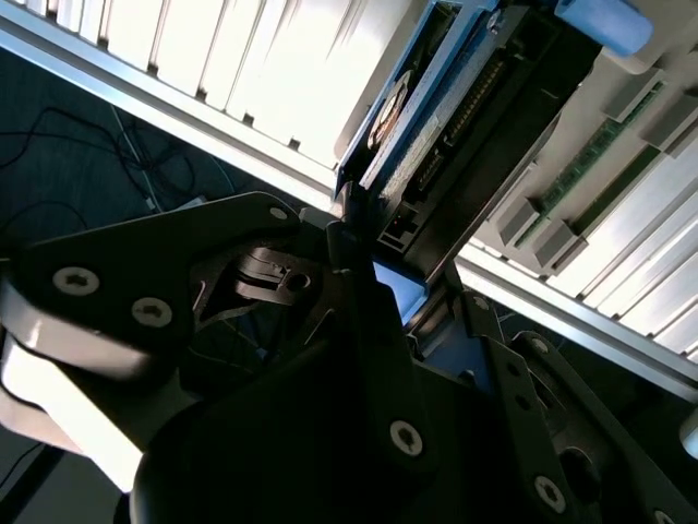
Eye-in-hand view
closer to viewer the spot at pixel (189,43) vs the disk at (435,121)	the disk at (435,121)
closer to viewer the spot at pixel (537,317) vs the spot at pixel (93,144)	the spot at pixel (537,317)
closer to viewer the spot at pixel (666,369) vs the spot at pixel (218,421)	the spot at pixel (218,421)
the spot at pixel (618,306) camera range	37.8 cm
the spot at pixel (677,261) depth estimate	35.1 cm
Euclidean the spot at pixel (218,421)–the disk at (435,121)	9.9 cm
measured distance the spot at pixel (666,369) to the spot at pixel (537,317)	14.6 cm
